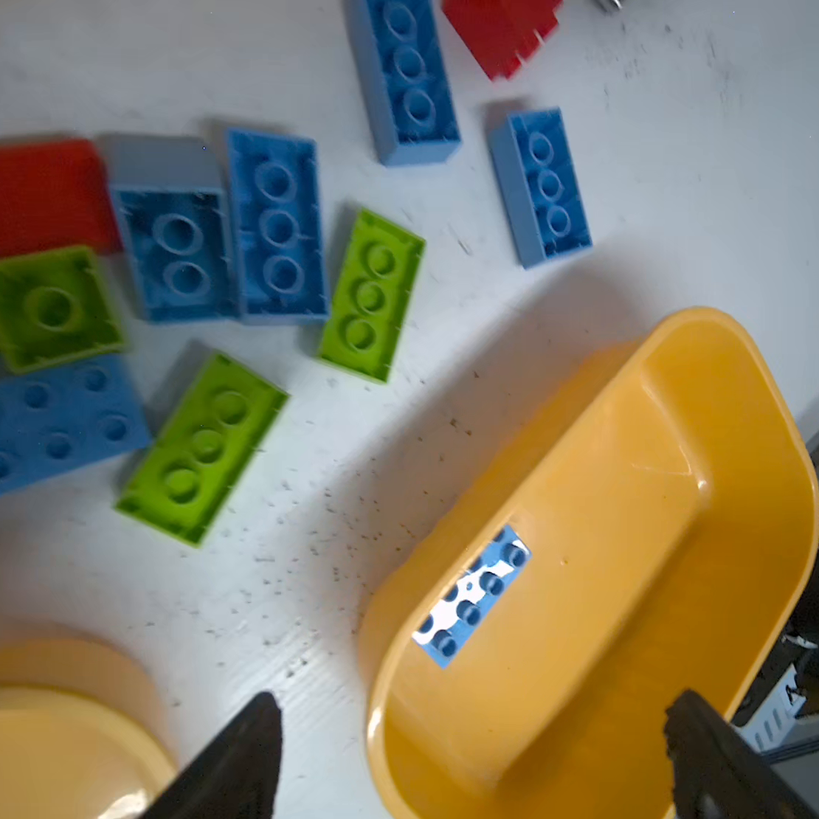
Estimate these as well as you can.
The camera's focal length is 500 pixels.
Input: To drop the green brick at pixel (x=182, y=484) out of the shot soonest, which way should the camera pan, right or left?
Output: right
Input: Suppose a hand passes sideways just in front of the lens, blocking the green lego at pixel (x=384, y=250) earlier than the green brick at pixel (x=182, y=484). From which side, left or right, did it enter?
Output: right
